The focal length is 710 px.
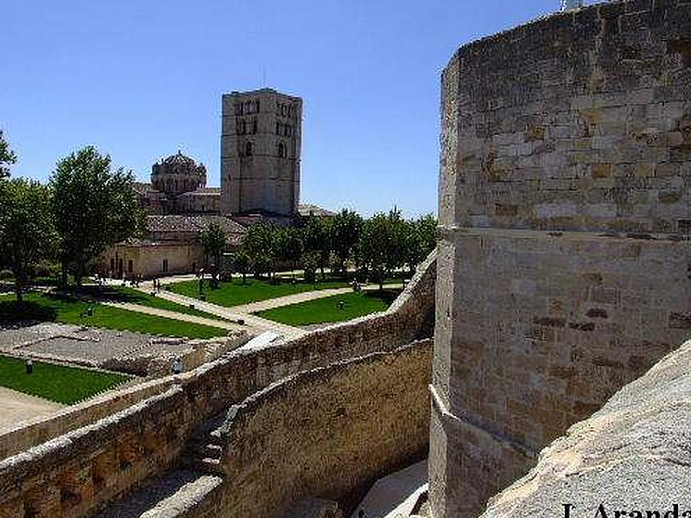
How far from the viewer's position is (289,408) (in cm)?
1153

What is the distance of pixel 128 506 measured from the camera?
8.28 metres

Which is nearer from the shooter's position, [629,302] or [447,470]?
[629,302]

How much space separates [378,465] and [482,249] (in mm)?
7847

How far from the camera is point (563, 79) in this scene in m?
6.69

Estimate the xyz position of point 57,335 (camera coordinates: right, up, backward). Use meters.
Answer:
(-10.73, -2.86, -26.33)

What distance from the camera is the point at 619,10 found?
6.29 meters

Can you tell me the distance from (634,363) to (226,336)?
67.3 feet

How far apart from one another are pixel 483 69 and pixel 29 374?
54.9ft

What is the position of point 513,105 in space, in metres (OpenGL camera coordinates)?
(1.68, 1.54, -7.17)

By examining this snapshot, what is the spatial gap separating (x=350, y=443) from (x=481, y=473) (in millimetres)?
5738

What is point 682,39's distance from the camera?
5.97 meters

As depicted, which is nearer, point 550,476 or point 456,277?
point 550,476

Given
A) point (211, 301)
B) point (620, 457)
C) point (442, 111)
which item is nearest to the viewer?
point (620, 457)

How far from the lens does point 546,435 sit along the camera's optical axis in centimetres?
689

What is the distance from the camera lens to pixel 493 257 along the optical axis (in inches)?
295

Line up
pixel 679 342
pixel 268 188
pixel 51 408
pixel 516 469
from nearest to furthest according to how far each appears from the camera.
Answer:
pixel 679 342
pixel 516 469
pixel 51 408
pixel 268 188

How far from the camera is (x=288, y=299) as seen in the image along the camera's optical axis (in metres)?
38.3

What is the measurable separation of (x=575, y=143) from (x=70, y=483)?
20.4ft

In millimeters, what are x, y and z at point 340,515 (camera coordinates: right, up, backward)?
(-81, -4448, -12283)

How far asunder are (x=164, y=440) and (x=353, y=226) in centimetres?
4265

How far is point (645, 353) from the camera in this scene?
6.23m
